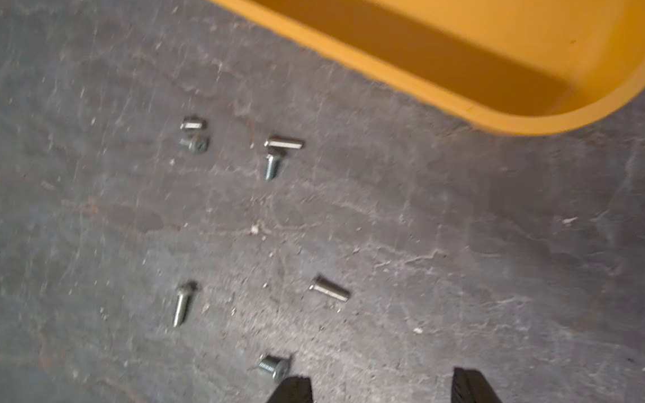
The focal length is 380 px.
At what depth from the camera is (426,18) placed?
205mm

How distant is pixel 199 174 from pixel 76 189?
0.097 m

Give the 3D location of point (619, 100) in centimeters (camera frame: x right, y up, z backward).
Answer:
(10.3, 3.3, -11.5)

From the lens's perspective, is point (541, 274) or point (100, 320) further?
point (100, 320)

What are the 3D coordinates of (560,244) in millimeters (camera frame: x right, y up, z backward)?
(122, -21, -177)

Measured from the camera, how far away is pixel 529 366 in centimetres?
18.0

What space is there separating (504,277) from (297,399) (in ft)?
0.467

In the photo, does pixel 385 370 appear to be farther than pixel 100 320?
No

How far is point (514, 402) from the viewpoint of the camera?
7.16 inches

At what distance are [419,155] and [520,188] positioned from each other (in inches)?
2.24

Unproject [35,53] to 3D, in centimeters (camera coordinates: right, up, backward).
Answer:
(-20.6, 10.2, -31.2)

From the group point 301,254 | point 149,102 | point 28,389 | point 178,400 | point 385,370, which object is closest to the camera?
point 385,370

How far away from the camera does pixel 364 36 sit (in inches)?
8.55

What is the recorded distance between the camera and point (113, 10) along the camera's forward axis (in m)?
0.288

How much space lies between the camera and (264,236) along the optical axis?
23.7cm

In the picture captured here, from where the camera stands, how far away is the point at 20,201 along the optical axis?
0.307m

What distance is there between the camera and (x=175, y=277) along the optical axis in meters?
0.258

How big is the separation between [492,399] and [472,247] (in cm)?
12.6

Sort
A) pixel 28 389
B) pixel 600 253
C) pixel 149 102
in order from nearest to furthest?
pixel 600 253
pixel 149 102
pixel 28 389

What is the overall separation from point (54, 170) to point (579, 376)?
1.151ft

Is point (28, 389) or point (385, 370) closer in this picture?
point (385, 370)

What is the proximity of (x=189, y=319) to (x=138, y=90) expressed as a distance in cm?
14.6

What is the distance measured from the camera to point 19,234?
30.6cm
